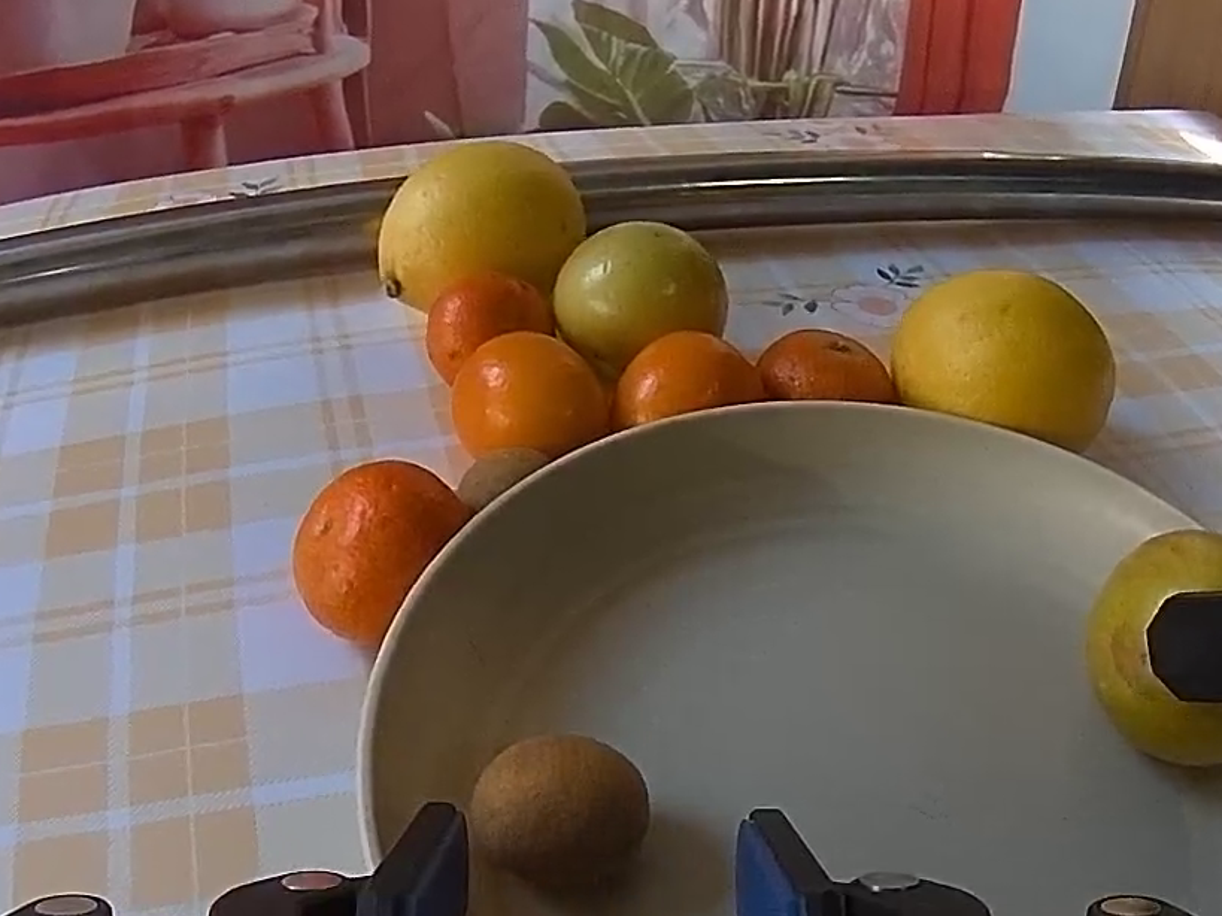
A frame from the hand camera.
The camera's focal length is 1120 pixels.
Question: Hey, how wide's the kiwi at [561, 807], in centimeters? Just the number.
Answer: 2.9

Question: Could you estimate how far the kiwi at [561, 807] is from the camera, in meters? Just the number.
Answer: 0.175

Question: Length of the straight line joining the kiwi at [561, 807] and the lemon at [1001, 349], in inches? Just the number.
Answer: 6.2

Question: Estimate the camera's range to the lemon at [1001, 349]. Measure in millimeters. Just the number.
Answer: 252

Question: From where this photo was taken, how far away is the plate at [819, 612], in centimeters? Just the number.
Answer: 23.6

